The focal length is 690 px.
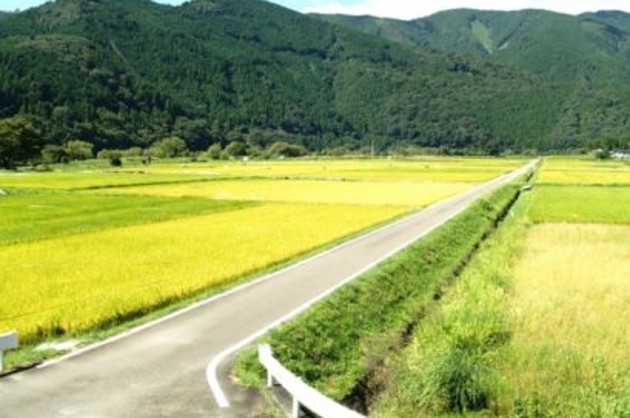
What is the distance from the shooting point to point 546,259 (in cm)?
2881

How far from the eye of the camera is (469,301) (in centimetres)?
2098

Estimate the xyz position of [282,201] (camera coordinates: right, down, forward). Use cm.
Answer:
(-283, -69, 6111)

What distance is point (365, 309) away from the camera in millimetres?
20228

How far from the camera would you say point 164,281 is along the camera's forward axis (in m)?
23.4

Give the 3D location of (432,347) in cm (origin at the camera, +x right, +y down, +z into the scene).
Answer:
(278, 328, 1656)

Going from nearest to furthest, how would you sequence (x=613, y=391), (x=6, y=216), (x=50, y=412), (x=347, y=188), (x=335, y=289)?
(x=50, y=412) < (x=613, y=391) < (x=335, y=289) < (x=6, y=216) < (x=347, y=188)

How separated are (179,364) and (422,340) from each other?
22.7 feet

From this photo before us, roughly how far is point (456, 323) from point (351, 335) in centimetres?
277

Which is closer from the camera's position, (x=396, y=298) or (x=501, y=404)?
(x=501, y=404)

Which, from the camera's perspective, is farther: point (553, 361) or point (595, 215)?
point (595, 215)

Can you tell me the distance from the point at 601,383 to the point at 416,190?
61424 mm

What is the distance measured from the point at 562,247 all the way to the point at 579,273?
7400mm

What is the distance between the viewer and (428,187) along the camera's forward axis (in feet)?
261

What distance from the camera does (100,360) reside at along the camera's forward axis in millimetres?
14402

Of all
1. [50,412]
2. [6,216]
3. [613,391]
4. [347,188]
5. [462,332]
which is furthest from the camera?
[347,188]

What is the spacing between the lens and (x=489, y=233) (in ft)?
132

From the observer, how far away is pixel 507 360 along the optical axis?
15630 mm

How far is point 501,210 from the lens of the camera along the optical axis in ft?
170

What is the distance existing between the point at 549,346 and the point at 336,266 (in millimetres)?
12085

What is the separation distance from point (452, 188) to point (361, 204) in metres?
21.8

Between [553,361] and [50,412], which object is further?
[553,361]

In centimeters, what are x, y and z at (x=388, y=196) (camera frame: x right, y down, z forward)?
(707, -119, 6609)
